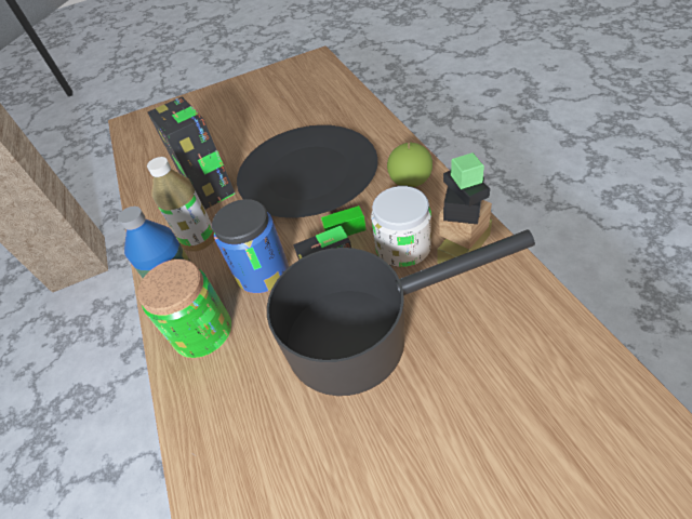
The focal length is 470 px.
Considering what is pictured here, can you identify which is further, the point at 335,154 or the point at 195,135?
the point at 335,154

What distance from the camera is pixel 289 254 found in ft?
2.499

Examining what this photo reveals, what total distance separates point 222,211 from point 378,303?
0.847ft

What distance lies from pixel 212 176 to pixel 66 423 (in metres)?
1.149

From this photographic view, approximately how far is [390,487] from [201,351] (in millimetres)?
305

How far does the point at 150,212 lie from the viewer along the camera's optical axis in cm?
88.0

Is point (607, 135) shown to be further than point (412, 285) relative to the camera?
Yes

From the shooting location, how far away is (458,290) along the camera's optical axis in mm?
671

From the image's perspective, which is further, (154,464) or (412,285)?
(154,464)

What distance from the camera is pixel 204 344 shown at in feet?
2.085

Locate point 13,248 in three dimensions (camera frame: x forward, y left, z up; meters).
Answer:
(1.678, 1.193, 0.041)

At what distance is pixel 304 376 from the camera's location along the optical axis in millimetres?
580

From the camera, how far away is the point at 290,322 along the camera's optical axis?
659mm

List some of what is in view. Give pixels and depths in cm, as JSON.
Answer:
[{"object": "box", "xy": [193, 150], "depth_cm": 77.9}, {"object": "jar", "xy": [250, 244], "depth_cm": 63.6}, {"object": "block", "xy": [346, 220], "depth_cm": 74.6}]

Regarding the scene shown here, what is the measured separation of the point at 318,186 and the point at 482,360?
432 mm

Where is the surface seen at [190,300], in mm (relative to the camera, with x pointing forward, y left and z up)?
(580, 193, -50)

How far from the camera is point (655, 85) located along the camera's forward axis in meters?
2.203

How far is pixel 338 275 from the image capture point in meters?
0.666
